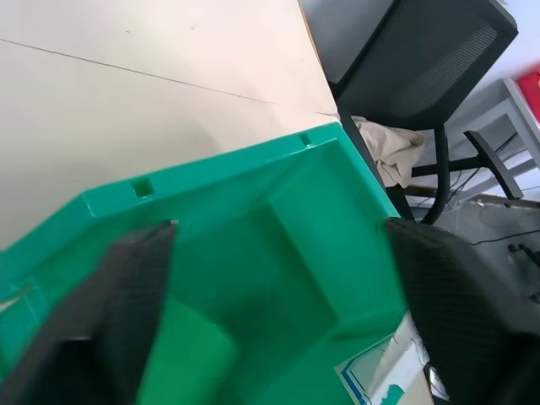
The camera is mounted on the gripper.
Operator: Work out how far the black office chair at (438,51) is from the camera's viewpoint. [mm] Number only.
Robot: 812
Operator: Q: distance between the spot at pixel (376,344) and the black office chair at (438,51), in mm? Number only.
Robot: 863
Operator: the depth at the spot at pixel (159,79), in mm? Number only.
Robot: 270
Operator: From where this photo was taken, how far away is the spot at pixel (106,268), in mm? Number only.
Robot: 67
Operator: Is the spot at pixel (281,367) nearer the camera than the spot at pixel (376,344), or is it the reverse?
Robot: spot at pixel (376,344)
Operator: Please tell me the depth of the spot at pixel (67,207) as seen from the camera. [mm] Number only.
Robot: 99
